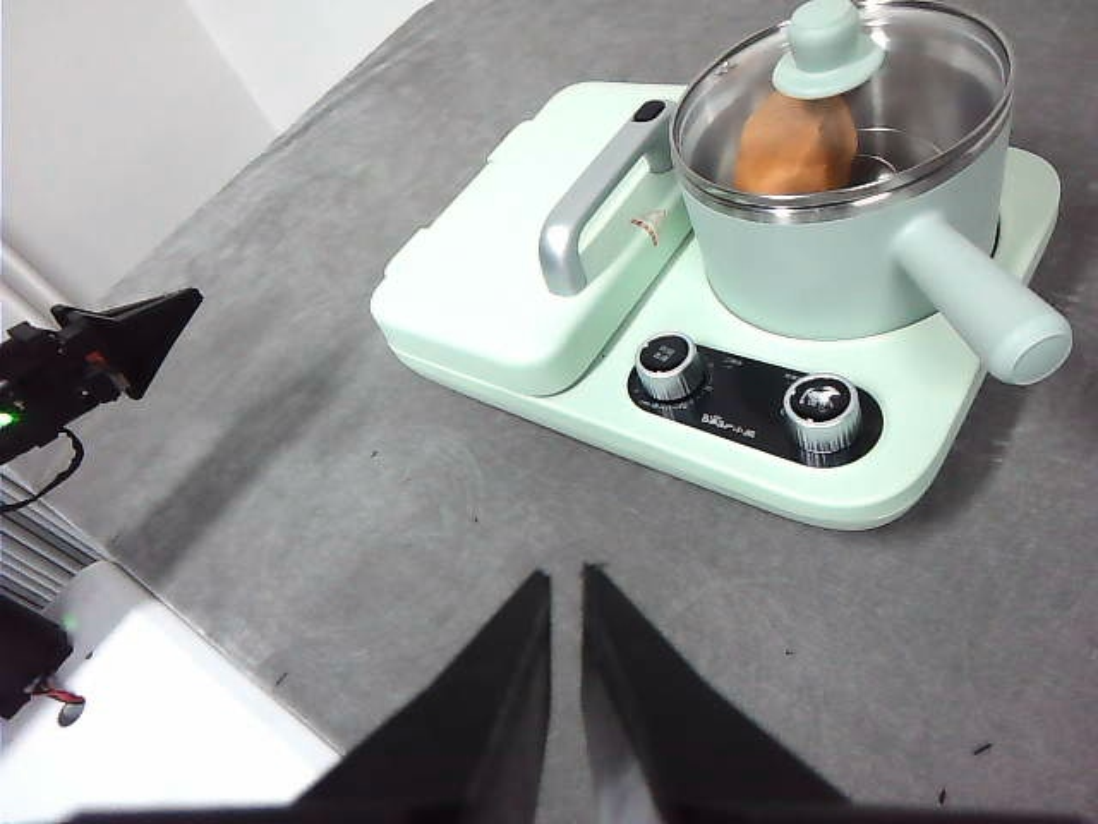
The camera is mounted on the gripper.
If I drew a straight line from the pot at (x=841, y=241) to the lid at (x=841, y=107), how long would it be in cm?
Answer:
roughly 7.9 cm
What's the overall length of the long side handle in cm?
Answer:
roughly 8.7 cm
Range to the pot in cm?
Answer:
roughly 34.7 cm
what is distance of the potato to the camera
(in cm)
Answer:
roughly 37.8 cm
How far does the bare table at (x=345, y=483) lie from the point of view of this shot in cm?
Answer:
roughly 53.4 cm
In terms of depth, which comes first from the camera: the lid or the long side handle?
Answer:
the long side handle
